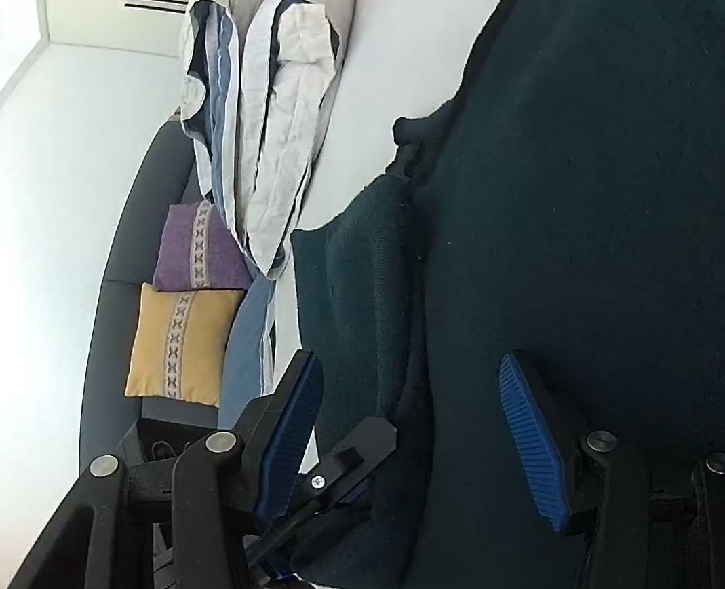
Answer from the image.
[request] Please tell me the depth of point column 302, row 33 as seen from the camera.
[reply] Seen from the camera, point column 302, row 33 lies at a depth of 0.536 metres.
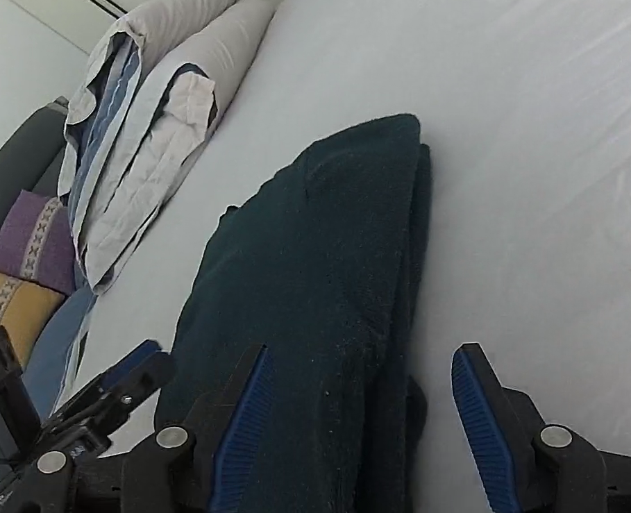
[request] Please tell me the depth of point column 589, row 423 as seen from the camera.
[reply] Seen from the camera, point column 589, row 423 lies at a depth of 0.102 metres.
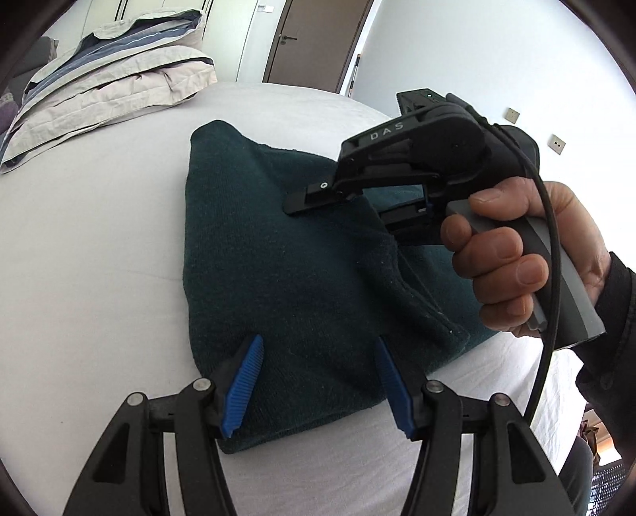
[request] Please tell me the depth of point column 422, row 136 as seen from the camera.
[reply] Seen from the camera, point column 422, row 136 lies at a depth of 0.104 metres.
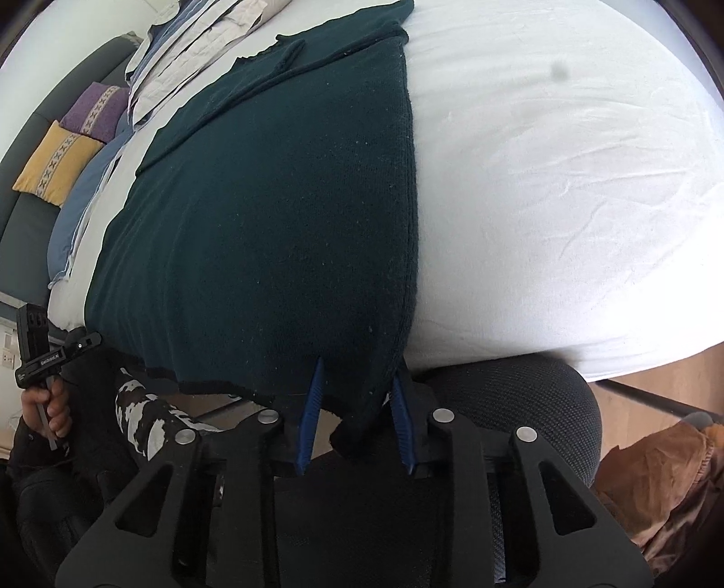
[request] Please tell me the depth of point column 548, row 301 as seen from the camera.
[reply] Seen from the camera, point column 548, row 301 lies at a depth of 0.106 metres.
